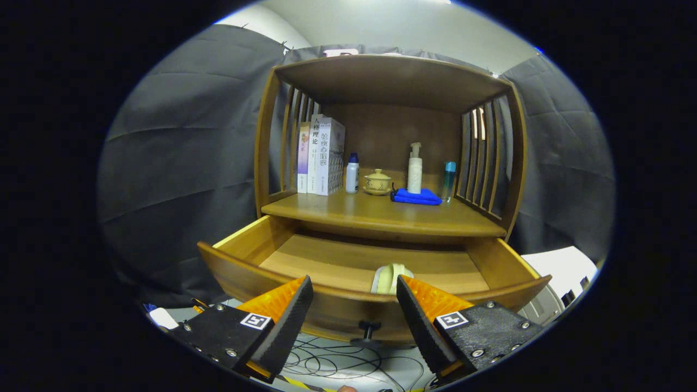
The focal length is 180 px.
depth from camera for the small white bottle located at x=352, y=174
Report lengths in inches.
20.5 in.
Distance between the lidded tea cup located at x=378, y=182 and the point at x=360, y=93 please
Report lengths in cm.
33.1 cm.
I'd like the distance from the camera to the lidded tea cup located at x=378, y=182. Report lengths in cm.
51.3 cm.
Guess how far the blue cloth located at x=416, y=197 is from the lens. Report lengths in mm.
464 mm.
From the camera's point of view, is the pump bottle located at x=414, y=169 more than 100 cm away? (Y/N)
N.
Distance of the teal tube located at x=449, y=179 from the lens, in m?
0.501 m.
